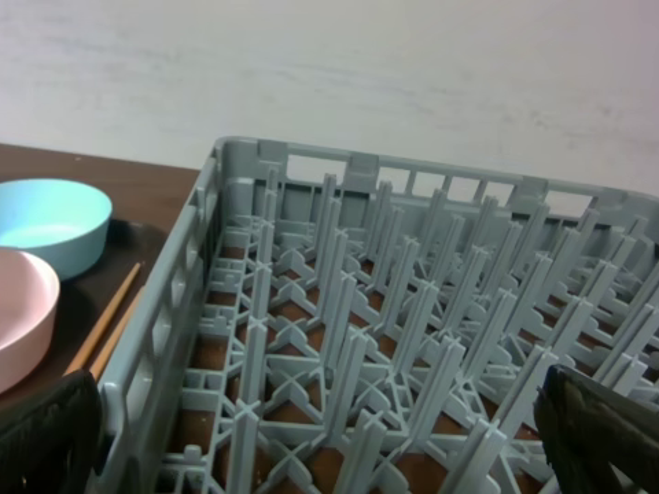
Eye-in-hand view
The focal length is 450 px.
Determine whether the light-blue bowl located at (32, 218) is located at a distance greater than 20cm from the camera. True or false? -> true
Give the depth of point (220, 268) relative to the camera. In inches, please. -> Roughly 16in.
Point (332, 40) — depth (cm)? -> The camera is 53cm from point (332, 40).
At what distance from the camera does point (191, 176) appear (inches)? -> Point (191, 176) sits about 23in away.
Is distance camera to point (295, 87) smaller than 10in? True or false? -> false
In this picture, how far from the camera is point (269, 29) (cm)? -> Maybe 52cm.
